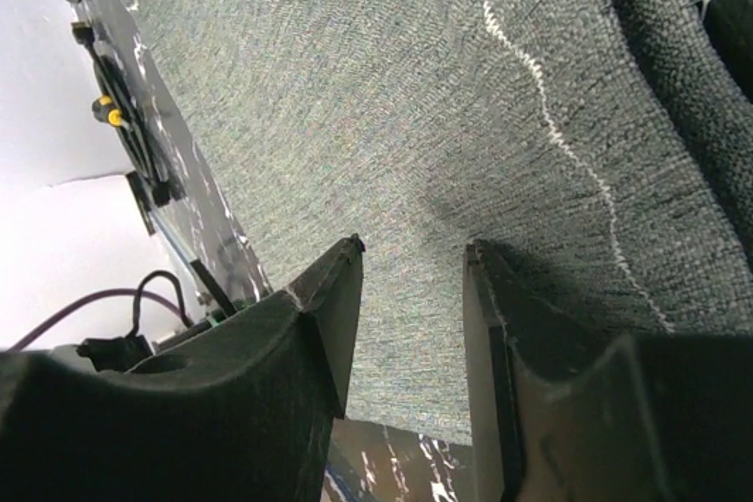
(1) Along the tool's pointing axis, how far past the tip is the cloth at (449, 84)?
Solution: That'd be 1.9 cm.
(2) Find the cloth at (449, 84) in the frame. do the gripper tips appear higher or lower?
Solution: The gripper tips are lower in the frame.
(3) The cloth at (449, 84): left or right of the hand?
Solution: Right for the cloth at (449, 84).
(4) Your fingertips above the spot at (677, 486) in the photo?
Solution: Yes.
